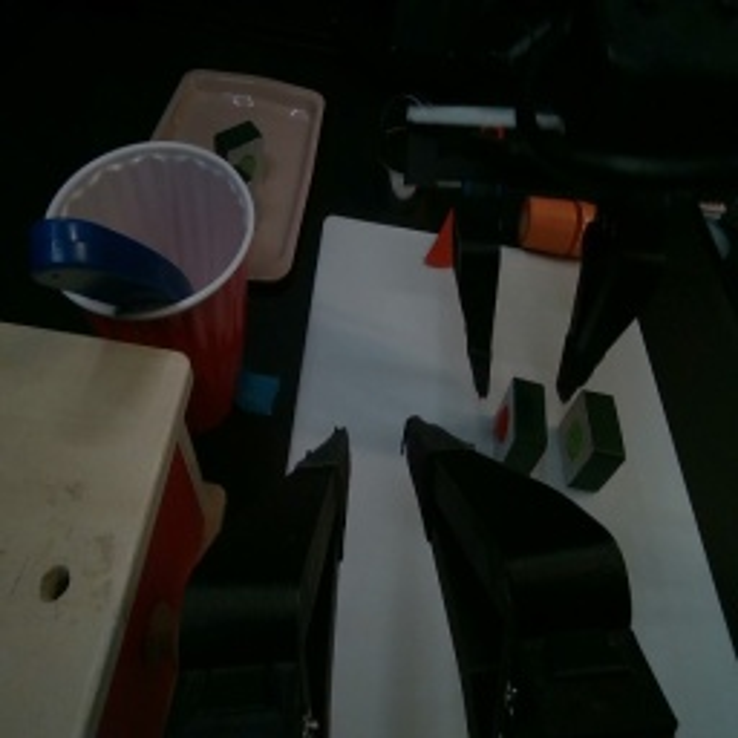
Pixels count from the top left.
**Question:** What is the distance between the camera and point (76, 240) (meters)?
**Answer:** 0.148 m.

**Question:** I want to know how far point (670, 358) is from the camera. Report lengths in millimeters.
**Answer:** 348 mm.

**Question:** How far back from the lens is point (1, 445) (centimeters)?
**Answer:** 15.9 cm.

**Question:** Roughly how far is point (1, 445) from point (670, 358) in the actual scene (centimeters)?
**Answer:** 41.7 cm.

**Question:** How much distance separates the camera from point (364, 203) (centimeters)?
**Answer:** 39.5 cm.

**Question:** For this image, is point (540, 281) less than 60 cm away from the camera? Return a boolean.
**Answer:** True

